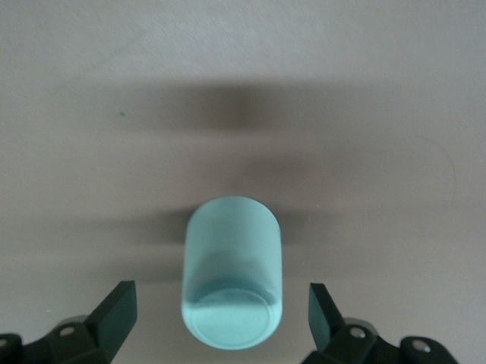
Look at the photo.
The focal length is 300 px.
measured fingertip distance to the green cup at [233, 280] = 1.4 cm
